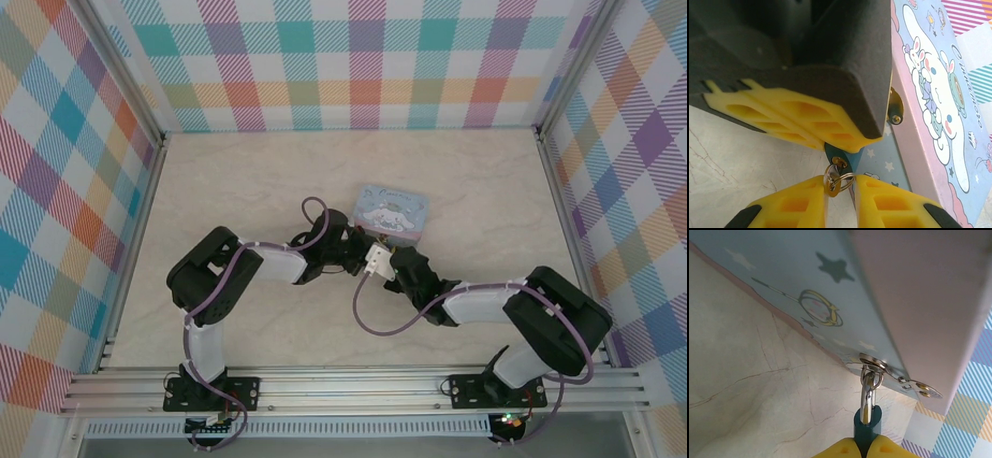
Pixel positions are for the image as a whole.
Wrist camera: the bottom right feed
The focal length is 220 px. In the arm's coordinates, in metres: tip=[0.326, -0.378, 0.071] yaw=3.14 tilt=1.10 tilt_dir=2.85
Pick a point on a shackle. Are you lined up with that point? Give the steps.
Shackle: pixel (867, 392)
Going straight down, the gripper lands at: (775, 407)
Offset right in the image ~ 0.015 m
Offset up in the image ~ 0.019 m
Image right, in the arm's axes = (cos(yaw), sin(yaw)) = (cos(3.14), sin(3.14)) = (-1.000, 0.002)
Image up, in the arm's axes = (-sin(yaw), cos(yaw)) = (-0.002, -1.000)
Move = offset right * image right + offset up * image up = 0.015 * (-1.000, 0.002) + 0.019 * (-0.002, -1.000) = (-0.015, -0.019) m
New position = tip + move = (0.326, -0.378) + (-0.015, -0.019) = (0.311, -0.397) m
Distance to move = sqrt((-0.015)**2 + (-0.019)**2) = 0.024 m
Lined up (within 0.02 m)? 0.024 >= 0.02, so no
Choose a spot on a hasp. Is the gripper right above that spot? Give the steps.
Hasp: pixel (874, 363)
Going straight down, the gripper lands at: (775, 407)
Offset right in the image ~ 0.028 m
Offset up in the image ~ 0.024 m
Image right, in the arm's axes = (cos(yaw), sin(yaw)) = (cos(3.14), sin(3.14)) = (-1.000, 0.002)
Image up, in the arm's axes = (-sin(yaw), cos(yaw)) = (-0.002, -1.000)
Move = offset right * image right + offset up * image up = 0.028 * (-1.000, 0.002) + 0.024 * (-0.002, -1.000) = (-0.028, -0.024) m
New position = tip + move = (0.326, -0.378) + (-0.028, -0.024) = (0.298, -0.402) m
Distance to move = sqrt((-0.028)**2 + (-0.024)**2) = 0.037 m
Lined up (within 0.02 m)? 0.037 >= 0.02, so no
